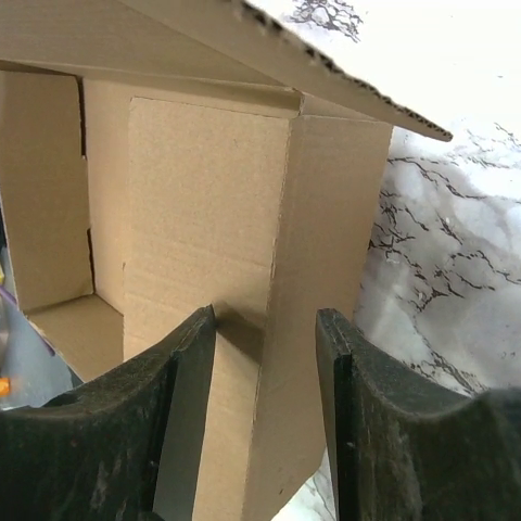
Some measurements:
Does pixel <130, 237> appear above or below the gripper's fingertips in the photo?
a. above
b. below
a
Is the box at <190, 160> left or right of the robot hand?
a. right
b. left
b
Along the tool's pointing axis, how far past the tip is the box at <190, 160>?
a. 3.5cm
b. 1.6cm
a
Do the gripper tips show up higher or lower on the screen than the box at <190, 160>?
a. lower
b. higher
a
